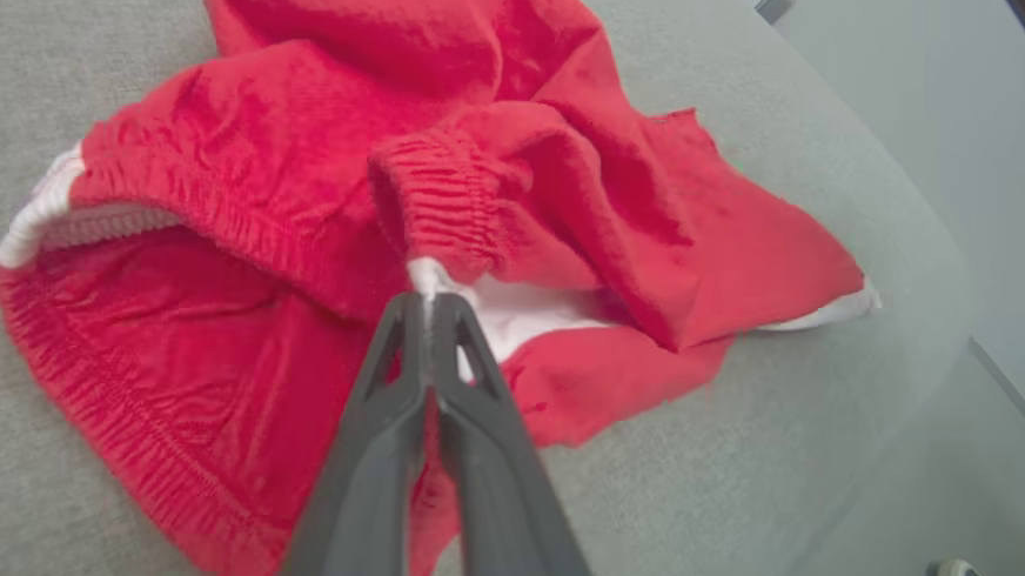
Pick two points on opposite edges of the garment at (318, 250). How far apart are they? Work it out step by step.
Physical size ≈ 19.3 cm
Endpoints: (41, 384), (626, 102)
Size in pixels = √((626 − 41)² + (384 − 102)²) = 649 px
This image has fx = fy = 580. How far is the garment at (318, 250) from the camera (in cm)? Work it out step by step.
Depth = focal length × physical size ÷ size in pixels = 580 × 19.3 ÷ 649 = 17.2 cm
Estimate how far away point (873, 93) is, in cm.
91.2
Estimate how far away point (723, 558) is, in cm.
21.0
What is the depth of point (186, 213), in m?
0.139
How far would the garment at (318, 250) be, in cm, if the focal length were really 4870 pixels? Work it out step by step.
Depth = focal length × physical size ÷ size in pixels = 4870 × 19.3 ÷ 649 = 144.8 cm
